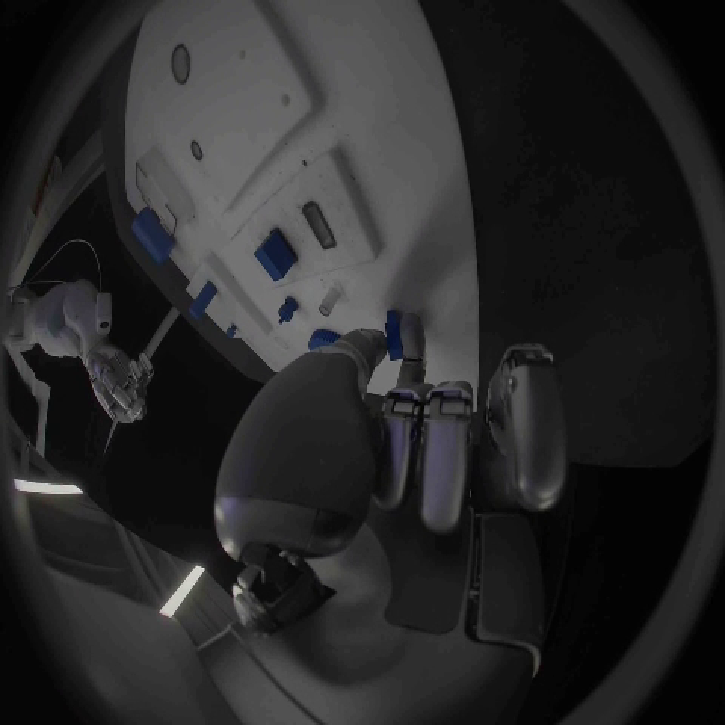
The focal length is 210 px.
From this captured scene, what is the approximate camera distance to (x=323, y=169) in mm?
76

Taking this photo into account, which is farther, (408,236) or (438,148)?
(408,236)

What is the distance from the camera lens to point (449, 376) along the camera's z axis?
169 millimetres

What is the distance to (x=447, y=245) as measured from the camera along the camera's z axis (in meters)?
0.090

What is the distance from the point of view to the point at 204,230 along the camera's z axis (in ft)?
0.495

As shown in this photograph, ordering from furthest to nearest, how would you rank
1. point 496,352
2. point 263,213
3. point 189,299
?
point 189,299, point 496,352, point 263,213

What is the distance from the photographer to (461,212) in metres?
0.075

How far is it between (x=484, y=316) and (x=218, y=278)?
251 mm

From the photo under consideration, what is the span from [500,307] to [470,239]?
1.73 inches

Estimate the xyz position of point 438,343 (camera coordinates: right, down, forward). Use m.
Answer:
(0.054, -0.012, 0.146)

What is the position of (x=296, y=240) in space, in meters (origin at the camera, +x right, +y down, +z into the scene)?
(-0.043, -0.061, 0.116)

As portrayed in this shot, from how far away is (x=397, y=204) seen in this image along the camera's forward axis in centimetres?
8.6

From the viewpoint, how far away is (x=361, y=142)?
0.069m

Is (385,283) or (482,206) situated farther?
(385,283)

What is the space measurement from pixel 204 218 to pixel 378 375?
0.219 meters

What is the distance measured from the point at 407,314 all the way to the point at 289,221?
3.37 inches

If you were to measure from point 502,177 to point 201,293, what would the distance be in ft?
0.907

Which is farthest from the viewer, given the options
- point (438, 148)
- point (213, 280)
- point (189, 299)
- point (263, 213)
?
point (189, 299)

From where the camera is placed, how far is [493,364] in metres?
0.141

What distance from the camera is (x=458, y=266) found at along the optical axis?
9.6 cm

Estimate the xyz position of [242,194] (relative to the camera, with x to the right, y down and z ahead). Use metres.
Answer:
(-0.084, -0.093, 0.107)
